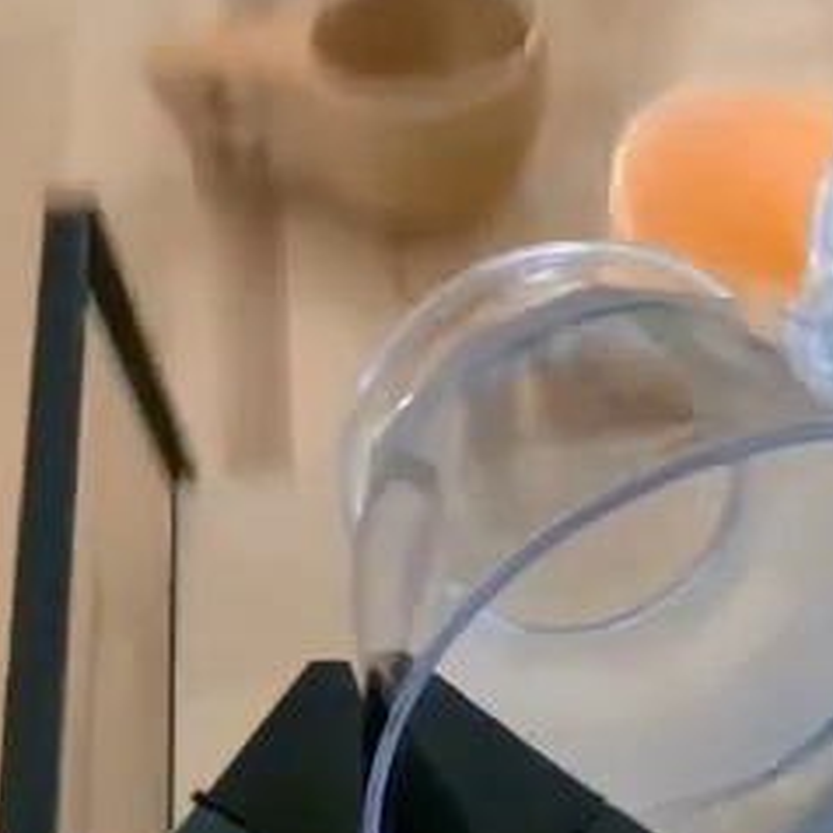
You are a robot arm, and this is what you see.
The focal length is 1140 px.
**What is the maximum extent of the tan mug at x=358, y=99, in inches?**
I'd guess 5.4 in.

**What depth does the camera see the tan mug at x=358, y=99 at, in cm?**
Somewhere near 39.6 cm.

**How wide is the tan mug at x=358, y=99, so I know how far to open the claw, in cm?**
Best guess: 8.8 cm.

